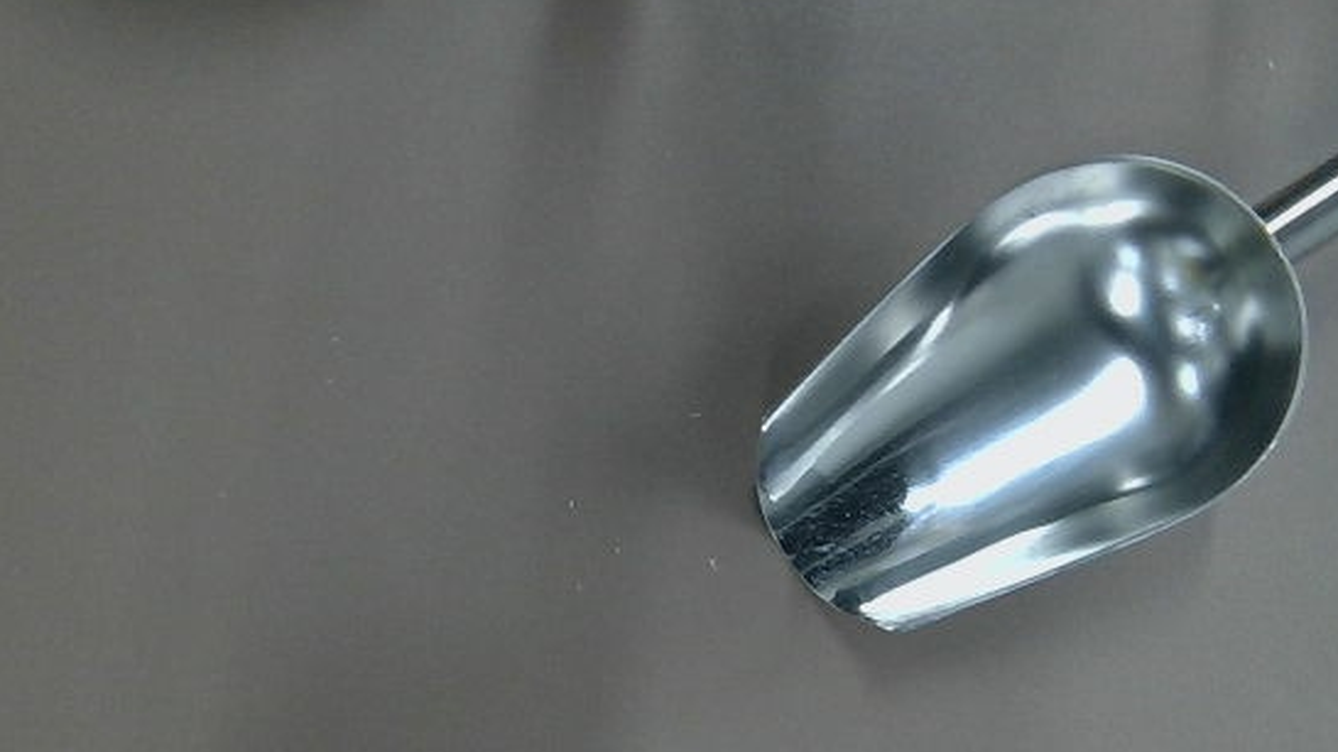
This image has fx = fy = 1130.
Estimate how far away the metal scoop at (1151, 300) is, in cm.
28.8
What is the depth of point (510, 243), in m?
0.326
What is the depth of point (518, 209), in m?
0.327
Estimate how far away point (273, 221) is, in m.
0.324
